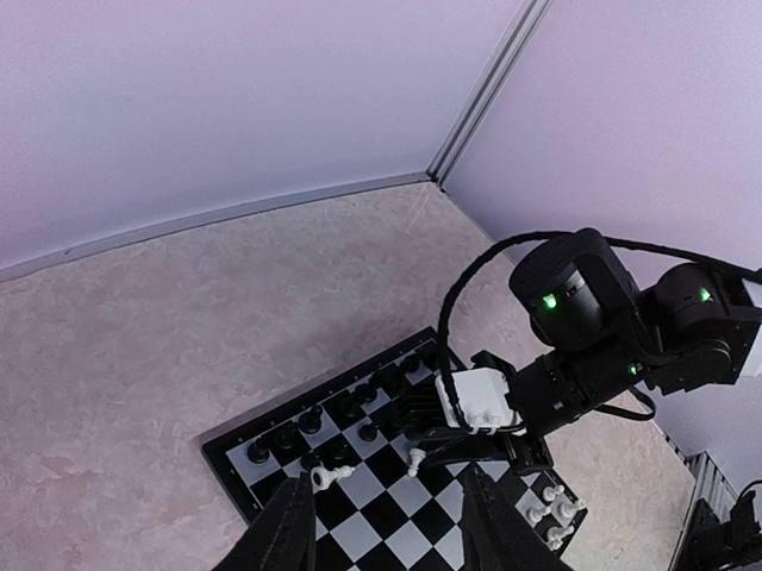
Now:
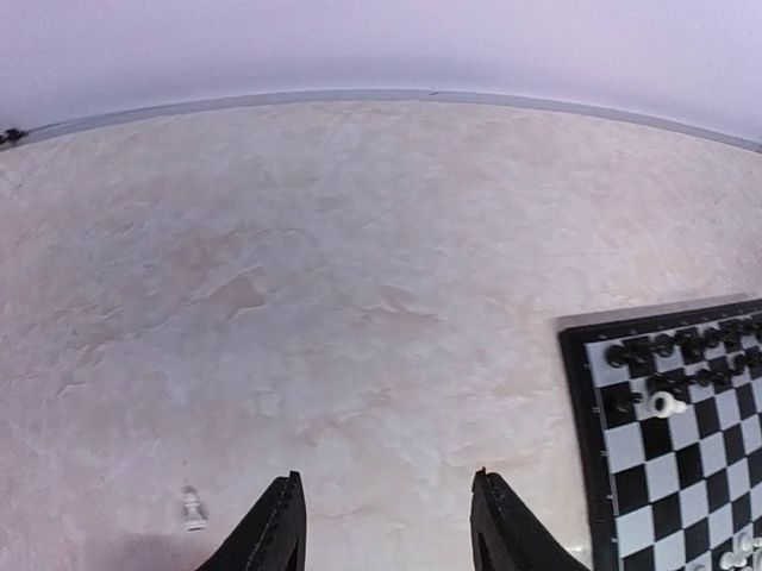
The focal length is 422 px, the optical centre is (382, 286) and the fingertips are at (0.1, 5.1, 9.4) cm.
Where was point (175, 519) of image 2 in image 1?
out of view
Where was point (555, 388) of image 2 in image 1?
[216, 498]
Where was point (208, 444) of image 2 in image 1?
out of view
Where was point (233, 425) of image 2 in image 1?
out of view
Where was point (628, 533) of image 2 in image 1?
out of view
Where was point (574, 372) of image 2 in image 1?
[226, 479]
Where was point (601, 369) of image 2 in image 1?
[249, 469]
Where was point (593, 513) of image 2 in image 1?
out of view
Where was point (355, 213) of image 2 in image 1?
[10, 398]
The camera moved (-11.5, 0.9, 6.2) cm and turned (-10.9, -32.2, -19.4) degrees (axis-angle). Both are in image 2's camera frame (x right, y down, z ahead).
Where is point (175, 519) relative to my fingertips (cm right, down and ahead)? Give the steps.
Same point in image 1: out of view, so can't triangulate
Depth ≈ 21.8 cm
Right of the camera ≈ -13.2 cm
Down from the camera ≈ 14.9 cm
From the fingertips = (right, down, depth) - fingertips = (-13.2, 14.9, 21.8) - (0.1, 5.1, 9.4) = (-13.3, 9.8, 12.4) cm
Would closing now pinch that exact spot? no
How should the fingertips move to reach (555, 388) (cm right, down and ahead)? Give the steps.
Same point in image 1: (216, 498)
Lens distortion: too large to triangulate
Depth ≈ 28.0 cm
Right of the camera ≈ 12.5 cm
Down from the camera ≈ 7.3 cm
From the fingertips = (right, down, depth) - fingertips = (12.5, 7.3, 28.0) - (0.1, 5.1, 9.4) = (12.4, 2.2, 18.6) cm
Would closing now pinch that exact spot? no
